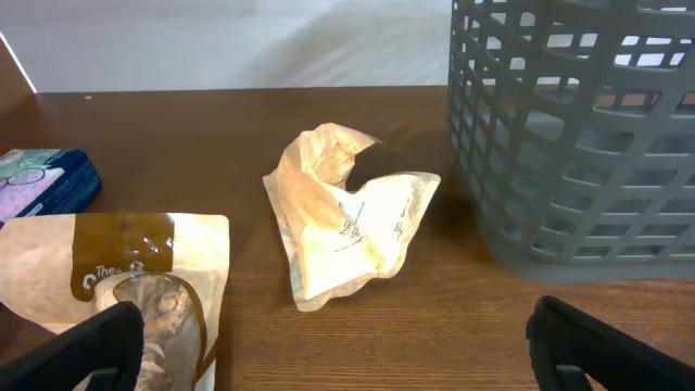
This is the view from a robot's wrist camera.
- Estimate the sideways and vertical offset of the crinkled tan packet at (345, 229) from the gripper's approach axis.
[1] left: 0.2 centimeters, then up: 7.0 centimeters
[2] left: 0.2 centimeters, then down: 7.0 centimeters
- 2
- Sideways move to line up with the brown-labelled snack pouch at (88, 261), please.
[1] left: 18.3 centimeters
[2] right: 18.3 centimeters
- 1
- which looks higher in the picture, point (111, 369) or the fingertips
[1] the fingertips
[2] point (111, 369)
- 1
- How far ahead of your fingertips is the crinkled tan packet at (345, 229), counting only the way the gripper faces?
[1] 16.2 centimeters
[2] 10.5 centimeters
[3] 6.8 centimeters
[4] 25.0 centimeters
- 1
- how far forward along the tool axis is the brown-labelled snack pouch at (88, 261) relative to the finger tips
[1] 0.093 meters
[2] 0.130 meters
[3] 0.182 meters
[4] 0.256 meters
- 2
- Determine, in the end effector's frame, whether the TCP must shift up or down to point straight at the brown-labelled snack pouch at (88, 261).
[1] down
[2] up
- 1
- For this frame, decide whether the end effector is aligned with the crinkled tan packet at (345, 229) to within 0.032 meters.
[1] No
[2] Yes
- 1
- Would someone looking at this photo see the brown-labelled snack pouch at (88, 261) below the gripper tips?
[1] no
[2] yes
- 1
